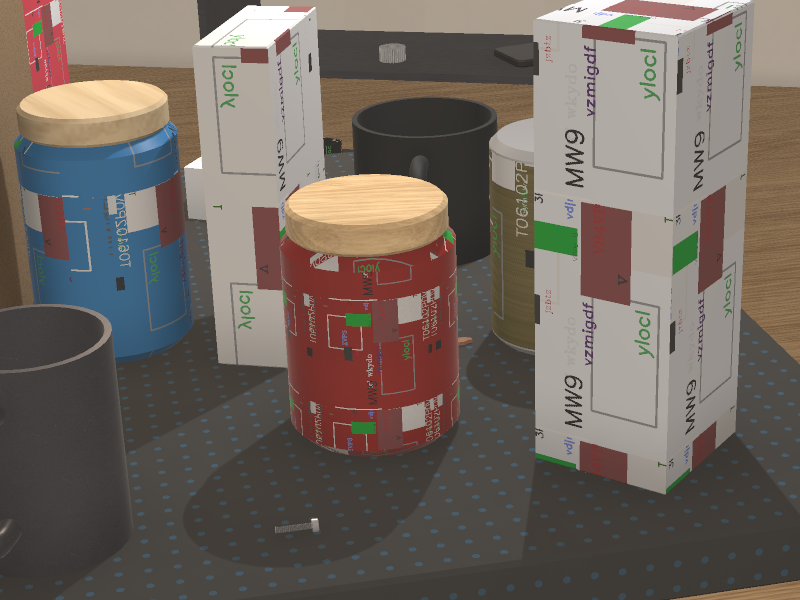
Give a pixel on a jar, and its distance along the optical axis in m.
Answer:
[107,209], 0.851 m

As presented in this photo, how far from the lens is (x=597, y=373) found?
0.738m

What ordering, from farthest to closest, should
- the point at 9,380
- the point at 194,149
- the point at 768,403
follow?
the point at 194,149, the point at 768,403, the point at 9,380

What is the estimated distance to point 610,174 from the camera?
700mm

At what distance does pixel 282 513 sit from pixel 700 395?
0.191 metres

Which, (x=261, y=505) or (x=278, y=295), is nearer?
(x=261, y=505)

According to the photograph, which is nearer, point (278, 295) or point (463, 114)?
point (278, 295)

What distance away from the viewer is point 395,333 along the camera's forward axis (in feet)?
2.472

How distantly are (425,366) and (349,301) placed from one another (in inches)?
1.93

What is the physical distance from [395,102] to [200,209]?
0.148 meters

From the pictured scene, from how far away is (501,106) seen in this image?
12.984 feet

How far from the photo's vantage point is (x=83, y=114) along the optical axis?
844 millimetres

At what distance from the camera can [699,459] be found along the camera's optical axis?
2.500 feet

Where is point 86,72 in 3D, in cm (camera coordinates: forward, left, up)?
(438.4, 81.0, 58.8)

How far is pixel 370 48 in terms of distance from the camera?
1988mm

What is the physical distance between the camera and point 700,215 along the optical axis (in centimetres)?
71.1

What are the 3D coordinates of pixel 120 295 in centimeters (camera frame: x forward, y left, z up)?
(86.9, 14.3, 0.2)

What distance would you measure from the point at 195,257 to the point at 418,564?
385 millimetres
